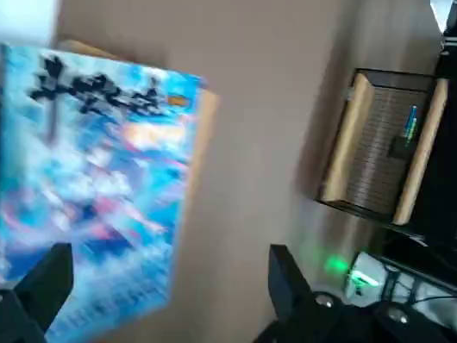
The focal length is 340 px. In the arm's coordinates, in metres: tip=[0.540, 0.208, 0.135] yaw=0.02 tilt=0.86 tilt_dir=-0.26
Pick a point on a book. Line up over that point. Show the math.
Book: pixel (95, 189)
Where the gripper would land: (69, 185)
Gap right in the picture ≈ 0.018 m
Gap up in the picture ≈ -0.009 m
Picture right, in the arm's axes = (cos(yaw), sin(yaw)) = (cos(0.02), sin(0.02)) = (1.000, 0.020)
Picture up, in the arm's axes = (-sin(yaw), cos(yaw)) = (-0.020, 1.000)
Move = gap right · picture right + gap up · picture up = 0.018 · (1.000, 0.020) + (-0.009) · (-0.020, 1.000) = (0.018, -0.009) m
New position = tip + move = (0.540, 0.208) + (0.018, -0.009) = (0.558, 0.199) m
Distance to move = √(0.018² + (-0.009)²) = 0.02012 m
Lined up before the move (within 0.02 m)? 0.02012 ≥ 0.02, so no
